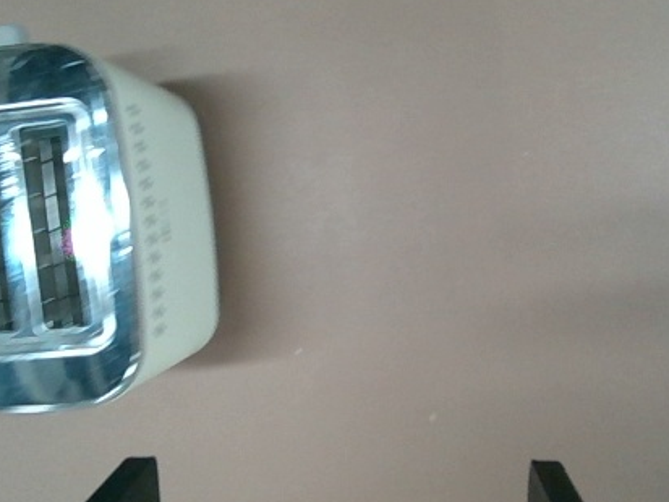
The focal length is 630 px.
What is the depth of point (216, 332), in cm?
60.1
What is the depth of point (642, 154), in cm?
55.6
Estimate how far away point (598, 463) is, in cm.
57.8
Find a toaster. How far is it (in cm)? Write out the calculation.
Pixel: (65, 233)
Edges: (36, 44), (92, 403)
Apparent size = √((92 - 36)² + (403 - 44)²) = 363 px
Physical size ≈ 24.6 cm
Distance = focal length · physical size / apparent size = 630 · 24.6 / 363 = 42.7 cm
